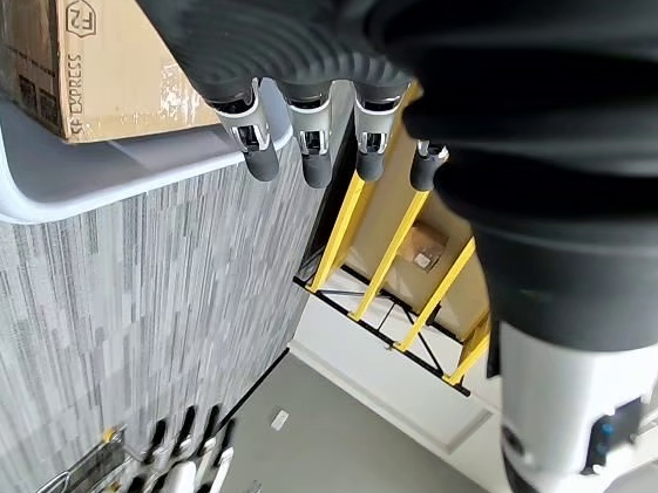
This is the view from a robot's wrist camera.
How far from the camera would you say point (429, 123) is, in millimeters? Roughly 68 millimeters.
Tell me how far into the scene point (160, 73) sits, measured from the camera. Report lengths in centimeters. It's roughly 31.8 centimeters from the lens.
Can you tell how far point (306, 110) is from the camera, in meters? Close to 0.151 meters.
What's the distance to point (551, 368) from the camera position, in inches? Looks like 2.8 inches.
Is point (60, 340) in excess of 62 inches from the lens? No.
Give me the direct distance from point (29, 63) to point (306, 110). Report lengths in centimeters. They're about 24.7 centimeters apart.
